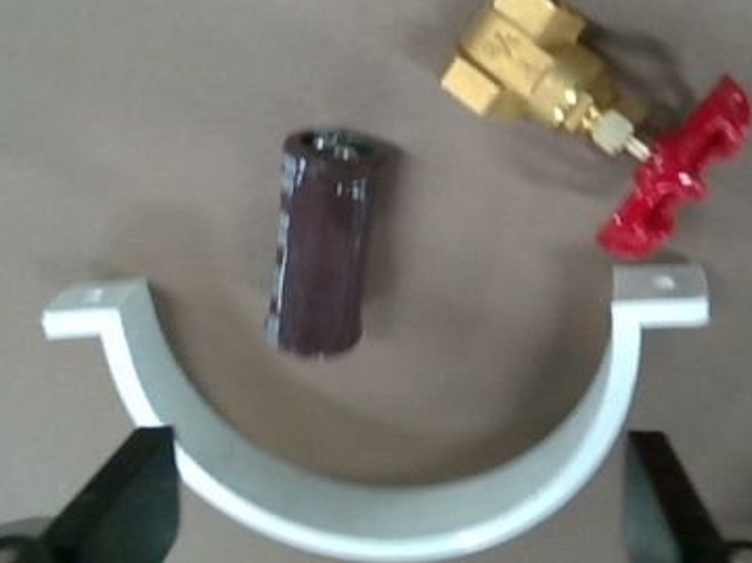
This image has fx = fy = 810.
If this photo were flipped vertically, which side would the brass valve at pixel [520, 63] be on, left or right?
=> right
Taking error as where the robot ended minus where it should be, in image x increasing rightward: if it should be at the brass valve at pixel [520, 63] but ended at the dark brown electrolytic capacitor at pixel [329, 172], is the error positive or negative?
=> negative
